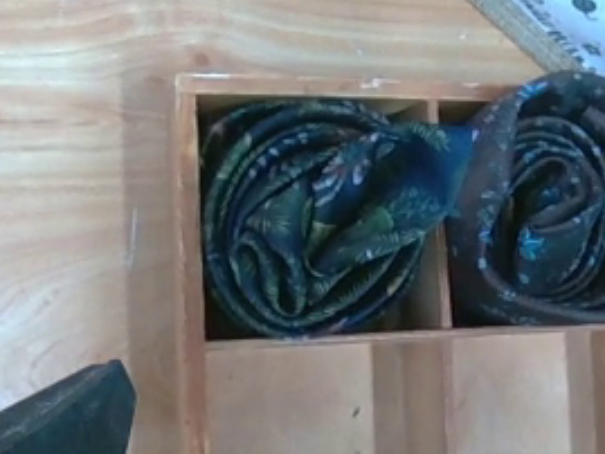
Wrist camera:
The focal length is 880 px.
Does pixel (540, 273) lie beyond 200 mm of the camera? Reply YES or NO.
YES
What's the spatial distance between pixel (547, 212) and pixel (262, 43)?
129 mm
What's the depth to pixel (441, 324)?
298 mm
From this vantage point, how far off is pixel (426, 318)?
306 mm
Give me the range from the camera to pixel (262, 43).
347 mm
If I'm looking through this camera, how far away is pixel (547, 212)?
294 mm
